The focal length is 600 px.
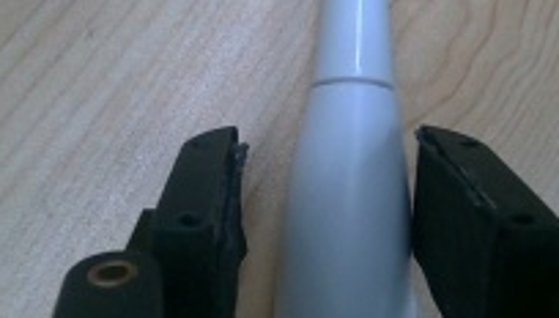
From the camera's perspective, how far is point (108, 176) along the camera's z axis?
0.120 m

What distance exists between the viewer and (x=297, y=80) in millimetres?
126

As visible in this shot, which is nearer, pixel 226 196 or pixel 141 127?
pixel 226 196

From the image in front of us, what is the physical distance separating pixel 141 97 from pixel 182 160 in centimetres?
3.9

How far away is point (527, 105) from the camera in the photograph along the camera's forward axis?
0.129 meters

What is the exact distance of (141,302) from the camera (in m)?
0.065

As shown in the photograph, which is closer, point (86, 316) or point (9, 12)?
point (86, 316)

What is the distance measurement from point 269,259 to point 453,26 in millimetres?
64

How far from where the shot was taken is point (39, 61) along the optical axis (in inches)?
4.81

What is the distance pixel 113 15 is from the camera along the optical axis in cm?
12.5

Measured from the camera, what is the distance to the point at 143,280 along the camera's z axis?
0.225 feet

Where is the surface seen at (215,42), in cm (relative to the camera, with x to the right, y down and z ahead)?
(-1.4, -2.5, 12.6)

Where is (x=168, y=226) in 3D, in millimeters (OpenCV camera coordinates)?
(-14, 8, 73)

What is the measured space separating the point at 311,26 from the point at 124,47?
40 millimetres

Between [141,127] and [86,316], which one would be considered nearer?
[86,316]

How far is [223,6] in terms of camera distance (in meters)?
0.127
